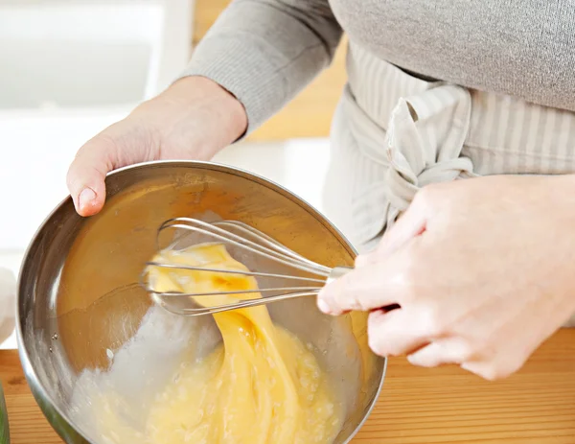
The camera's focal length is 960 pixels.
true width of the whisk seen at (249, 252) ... 2.4 inches
